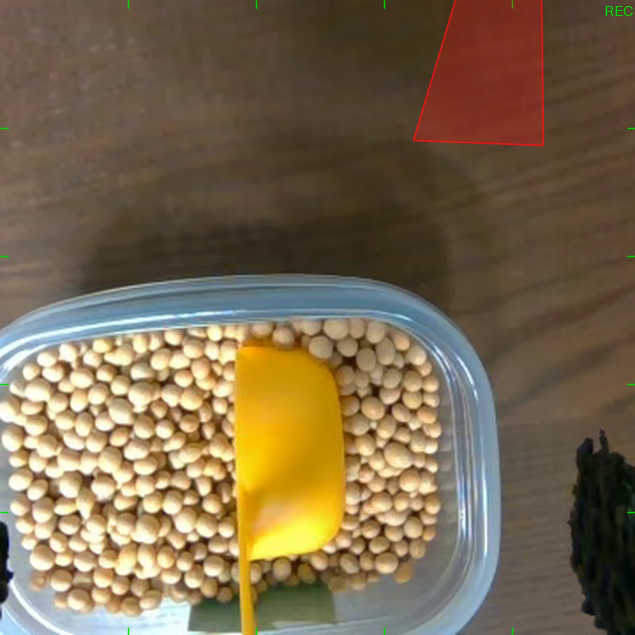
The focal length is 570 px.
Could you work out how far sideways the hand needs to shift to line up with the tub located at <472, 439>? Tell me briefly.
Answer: I'd say 2.3 inches to the right.
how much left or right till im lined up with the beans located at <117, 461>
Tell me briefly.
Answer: 1.9 inches to the left, approximately.
